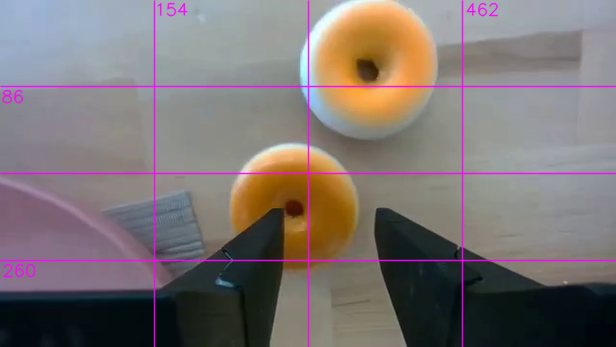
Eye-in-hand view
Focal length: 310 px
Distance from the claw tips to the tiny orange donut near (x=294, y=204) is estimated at 1.8 centimetres.
